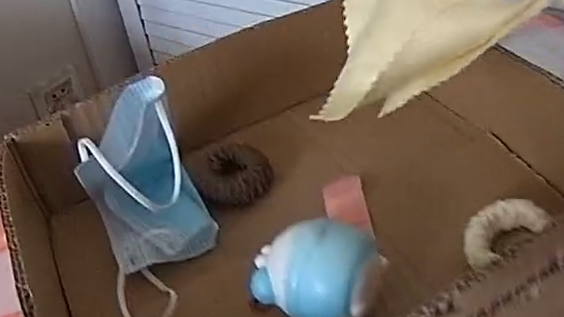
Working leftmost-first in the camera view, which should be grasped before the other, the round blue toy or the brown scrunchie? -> The brown scrunchie
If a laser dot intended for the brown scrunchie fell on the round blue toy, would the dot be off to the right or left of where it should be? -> Right
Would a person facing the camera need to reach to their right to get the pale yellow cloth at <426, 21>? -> No
